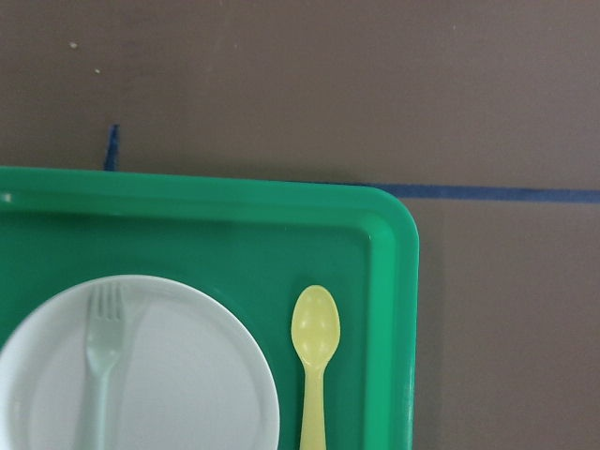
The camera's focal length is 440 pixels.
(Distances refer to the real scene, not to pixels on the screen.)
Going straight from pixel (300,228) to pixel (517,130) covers 177 millimeters.
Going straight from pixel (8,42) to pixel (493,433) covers 435 millimeters.
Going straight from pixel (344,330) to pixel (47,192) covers 210 millimeters.
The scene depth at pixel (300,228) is 305 millimeters.
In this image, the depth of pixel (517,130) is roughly 323 millimeters.
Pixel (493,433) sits 311 millimeters from the camera.
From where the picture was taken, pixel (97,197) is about 268 millimeters away.
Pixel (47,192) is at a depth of 264 millimeters.
